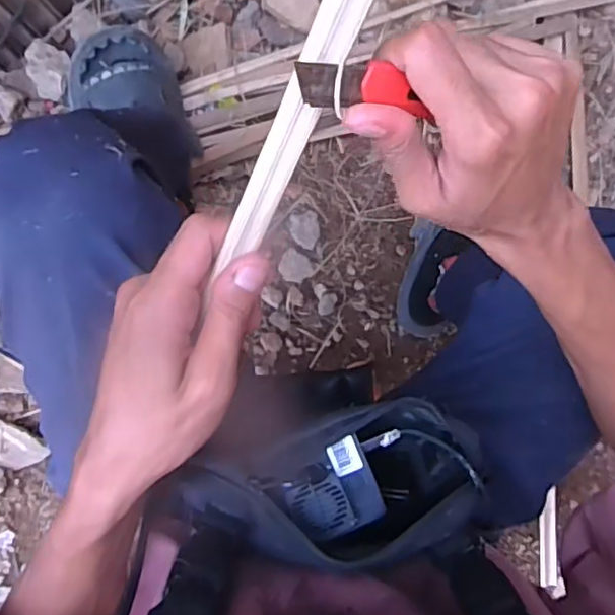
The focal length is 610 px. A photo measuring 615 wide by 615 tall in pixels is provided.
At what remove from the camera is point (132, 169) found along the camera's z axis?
37.5 centimetres

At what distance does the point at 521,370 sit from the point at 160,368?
1.121 feet

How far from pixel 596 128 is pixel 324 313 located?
1.676 ft

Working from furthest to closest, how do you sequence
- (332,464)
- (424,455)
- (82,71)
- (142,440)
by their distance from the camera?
(82,71) → (424,455) → (332,464) → (142,440)

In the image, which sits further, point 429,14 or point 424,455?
point 429,14

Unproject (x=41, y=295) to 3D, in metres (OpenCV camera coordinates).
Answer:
(-0.163, -0.007, 0.376)

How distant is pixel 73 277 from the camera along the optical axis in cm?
36.9

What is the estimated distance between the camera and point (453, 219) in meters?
0.311

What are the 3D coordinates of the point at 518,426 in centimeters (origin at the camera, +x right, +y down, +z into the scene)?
(18.0, 10.2, 52.3)

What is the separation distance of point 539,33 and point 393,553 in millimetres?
795

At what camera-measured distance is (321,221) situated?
93.5 cm

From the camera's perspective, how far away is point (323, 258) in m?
0.941

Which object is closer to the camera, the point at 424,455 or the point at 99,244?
the point at 99,244

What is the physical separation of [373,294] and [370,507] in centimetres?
54.4

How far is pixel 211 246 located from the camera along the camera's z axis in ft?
0.974

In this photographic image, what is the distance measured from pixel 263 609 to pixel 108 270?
23.5 cm

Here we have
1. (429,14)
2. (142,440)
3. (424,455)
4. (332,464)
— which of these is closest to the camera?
(142,440)

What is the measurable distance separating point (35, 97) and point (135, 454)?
71.6 cm

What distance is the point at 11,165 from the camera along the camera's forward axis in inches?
14.26

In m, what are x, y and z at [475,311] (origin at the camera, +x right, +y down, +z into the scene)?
(0.160, 0.003, 0.584)

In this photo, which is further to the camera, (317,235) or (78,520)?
(317,235)

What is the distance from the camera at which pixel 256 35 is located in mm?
856

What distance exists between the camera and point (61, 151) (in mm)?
361
